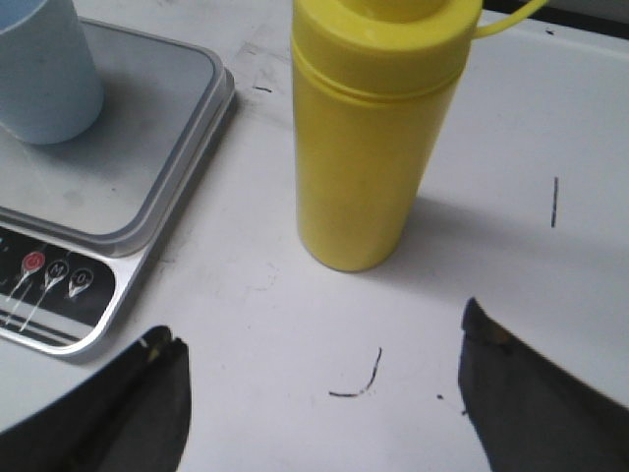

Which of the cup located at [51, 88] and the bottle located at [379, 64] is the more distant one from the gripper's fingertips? the cup
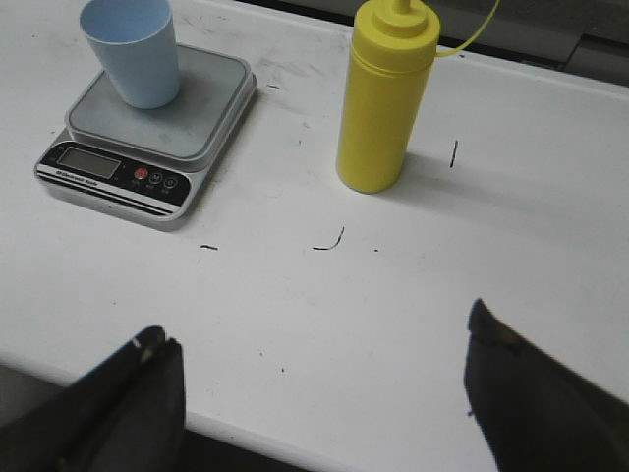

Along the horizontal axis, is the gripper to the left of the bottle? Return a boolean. true
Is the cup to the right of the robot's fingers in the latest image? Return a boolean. false
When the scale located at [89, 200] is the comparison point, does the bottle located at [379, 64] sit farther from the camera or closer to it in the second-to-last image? closer
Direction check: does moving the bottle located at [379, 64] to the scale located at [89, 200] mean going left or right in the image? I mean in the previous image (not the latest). left
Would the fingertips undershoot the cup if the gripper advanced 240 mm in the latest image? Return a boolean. true
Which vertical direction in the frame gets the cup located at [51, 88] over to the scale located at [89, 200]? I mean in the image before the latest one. down
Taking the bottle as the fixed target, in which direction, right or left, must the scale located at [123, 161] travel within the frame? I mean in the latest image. right
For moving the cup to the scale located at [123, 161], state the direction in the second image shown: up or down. down
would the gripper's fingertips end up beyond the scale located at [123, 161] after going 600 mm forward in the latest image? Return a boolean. true
